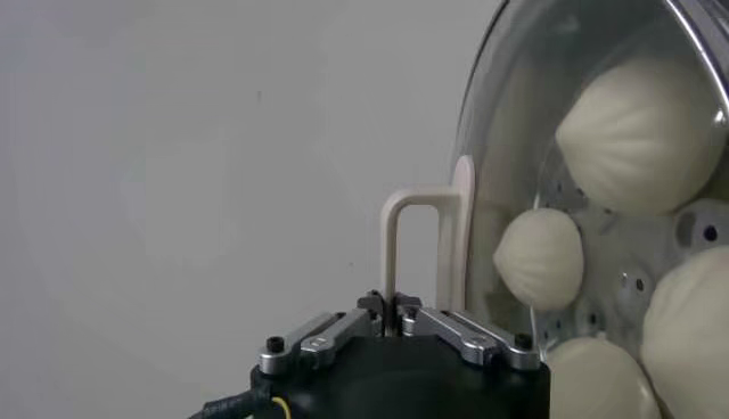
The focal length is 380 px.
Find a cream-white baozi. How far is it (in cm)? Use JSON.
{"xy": [538, 255], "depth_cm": 26.8}
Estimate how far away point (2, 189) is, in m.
0.535
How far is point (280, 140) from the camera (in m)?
0.518
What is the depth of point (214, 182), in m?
0.525
